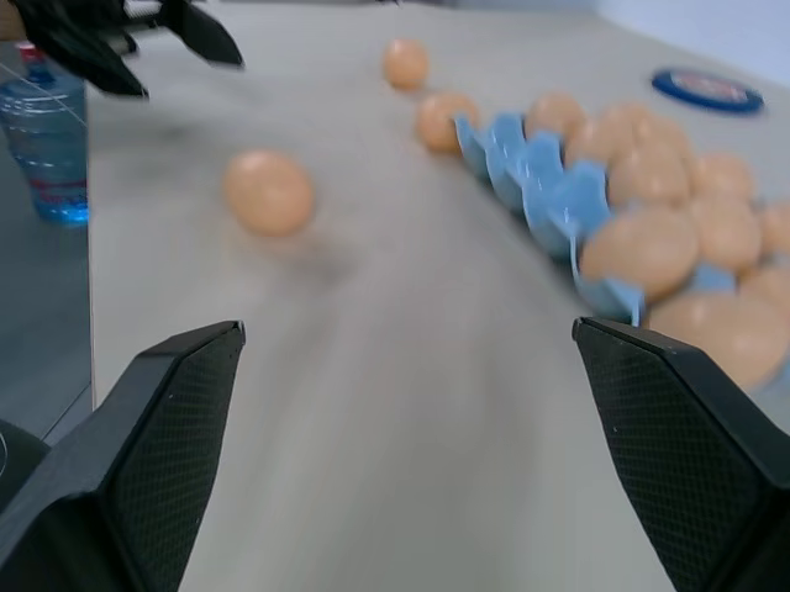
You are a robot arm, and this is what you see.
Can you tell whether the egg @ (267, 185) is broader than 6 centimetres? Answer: No.
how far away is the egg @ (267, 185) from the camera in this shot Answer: The range from the camera to the egg @ (267, 185) is 24.0 centimetres.
